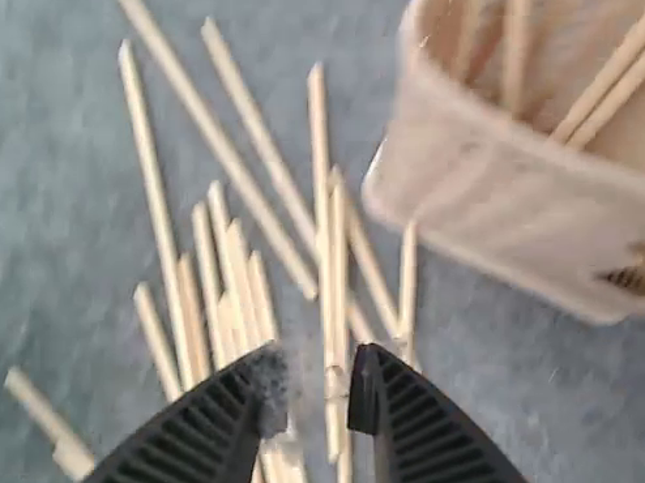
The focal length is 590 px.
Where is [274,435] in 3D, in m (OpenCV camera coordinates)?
(-0.009, 0.038, 0.113)

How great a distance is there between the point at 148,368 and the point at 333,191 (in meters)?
0.124

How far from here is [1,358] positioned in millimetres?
279

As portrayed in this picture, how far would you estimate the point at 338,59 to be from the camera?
311 millimetres

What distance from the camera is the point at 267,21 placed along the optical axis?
315mm

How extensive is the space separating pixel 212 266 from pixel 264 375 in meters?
0.176

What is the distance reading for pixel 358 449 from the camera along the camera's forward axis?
27.2cm

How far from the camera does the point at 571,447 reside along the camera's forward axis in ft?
0.893

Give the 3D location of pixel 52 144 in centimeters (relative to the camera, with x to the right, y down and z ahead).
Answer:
(-13.4, -4.8, 30.0)

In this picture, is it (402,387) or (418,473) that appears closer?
(418,473)

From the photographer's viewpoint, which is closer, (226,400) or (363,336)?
(226,400)

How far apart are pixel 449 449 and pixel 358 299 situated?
0.188m

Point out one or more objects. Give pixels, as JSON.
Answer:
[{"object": "beige basket", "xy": [521, 214]}]

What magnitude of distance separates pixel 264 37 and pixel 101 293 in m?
0.154

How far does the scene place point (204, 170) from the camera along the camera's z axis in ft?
0.977

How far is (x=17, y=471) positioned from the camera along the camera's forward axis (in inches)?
10.61

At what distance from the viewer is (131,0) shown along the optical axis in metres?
0.317

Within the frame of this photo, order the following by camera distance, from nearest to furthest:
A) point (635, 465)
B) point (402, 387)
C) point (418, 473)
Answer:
point (418, 473) → point (402, 387) → point (635, 465)
